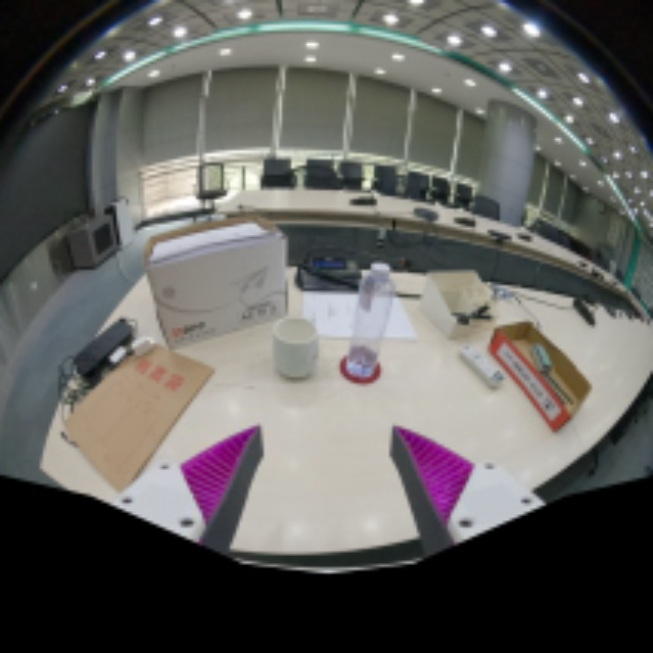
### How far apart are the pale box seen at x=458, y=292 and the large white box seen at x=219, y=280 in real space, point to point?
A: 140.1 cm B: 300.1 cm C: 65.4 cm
C

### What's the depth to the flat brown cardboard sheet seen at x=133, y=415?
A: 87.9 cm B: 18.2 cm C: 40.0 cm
C

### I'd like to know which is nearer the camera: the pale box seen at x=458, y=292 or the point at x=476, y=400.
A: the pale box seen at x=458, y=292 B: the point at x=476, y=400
B

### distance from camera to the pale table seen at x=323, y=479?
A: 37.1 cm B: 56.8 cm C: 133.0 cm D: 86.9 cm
A

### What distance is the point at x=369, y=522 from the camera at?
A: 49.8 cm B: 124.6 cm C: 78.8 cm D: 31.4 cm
D

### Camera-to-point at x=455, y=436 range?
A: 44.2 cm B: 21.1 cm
A

